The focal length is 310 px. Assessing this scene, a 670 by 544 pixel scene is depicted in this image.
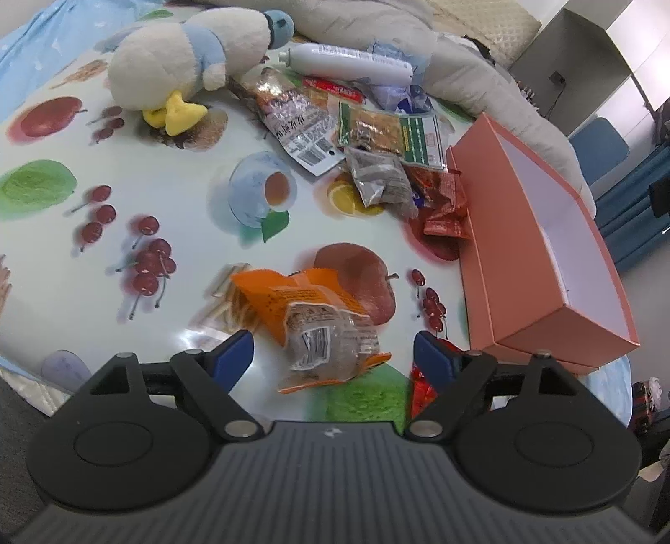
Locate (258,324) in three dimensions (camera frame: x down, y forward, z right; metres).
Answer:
(0.044, 0.215, -0.054)

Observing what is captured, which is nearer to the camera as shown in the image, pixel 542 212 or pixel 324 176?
pixel 324 176

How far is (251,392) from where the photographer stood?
19.1 cm

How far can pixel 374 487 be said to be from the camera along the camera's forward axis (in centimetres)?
4.3

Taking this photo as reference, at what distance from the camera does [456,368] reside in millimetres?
97

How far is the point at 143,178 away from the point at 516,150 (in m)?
0.539

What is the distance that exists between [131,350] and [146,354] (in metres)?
0.011

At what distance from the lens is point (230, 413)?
64mm

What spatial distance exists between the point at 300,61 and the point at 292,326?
425 mm

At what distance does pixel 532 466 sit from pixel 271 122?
37.0 centimetres

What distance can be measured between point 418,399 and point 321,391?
8.3 cm

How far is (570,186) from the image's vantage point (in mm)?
481

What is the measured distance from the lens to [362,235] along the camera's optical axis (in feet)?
1.059

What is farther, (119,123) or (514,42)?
(514,42)

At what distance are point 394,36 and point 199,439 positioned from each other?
2.419ft

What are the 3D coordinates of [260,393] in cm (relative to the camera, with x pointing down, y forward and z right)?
(8.8, 19.3, -5.0)

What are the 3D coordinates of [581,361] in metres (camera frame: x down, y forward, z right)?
(0.140, 0.324, 0.346)

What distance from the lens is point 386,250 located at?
1.072 ft

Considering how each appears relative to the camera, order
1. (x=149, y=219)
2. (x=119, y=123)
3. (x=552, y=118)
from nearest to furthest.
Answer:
(x=149, y=219) < (x=119, y=123) < (x=552, y=118)

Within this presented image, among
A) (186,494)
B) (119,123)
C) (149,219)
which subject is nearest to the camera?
(186,494)

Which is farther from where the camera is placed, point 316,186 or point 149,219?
point 316,186

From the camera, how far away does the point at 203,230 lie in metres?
0.243

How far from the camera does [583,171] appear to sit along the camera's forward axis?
52.37 inches
